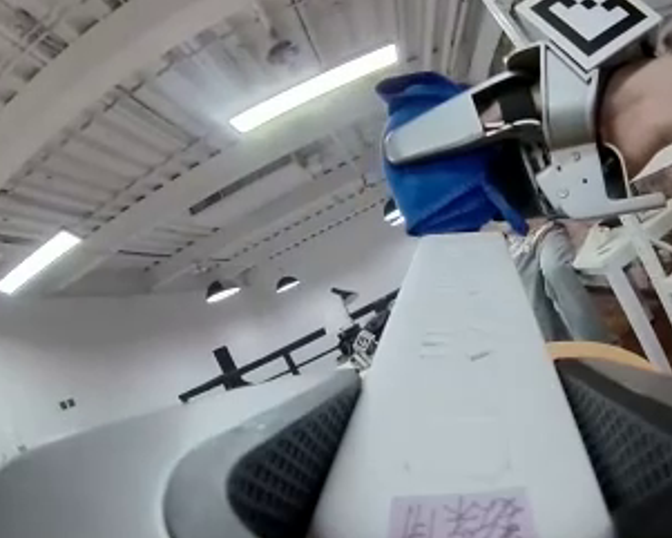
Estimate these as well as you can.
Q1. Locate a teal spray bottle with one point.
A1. No teal spray bottle in view, so I can't say.

